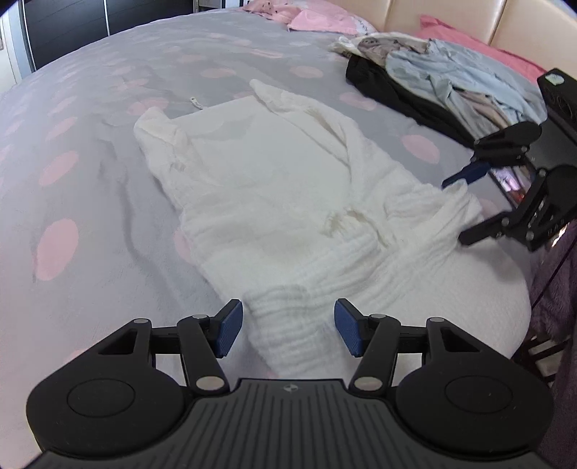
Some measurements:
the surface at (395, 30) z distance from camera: 82.8 cm
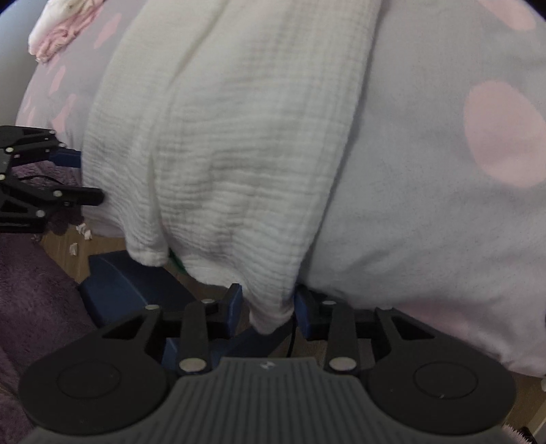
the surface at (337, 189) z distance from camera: 12.7 cm
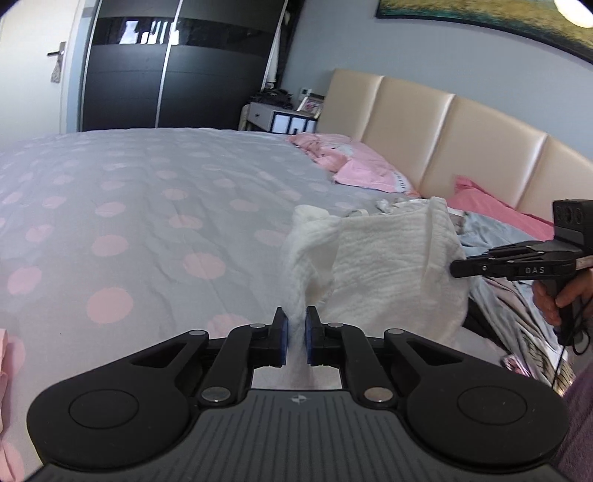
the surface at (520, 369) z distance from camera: 38.0 cm
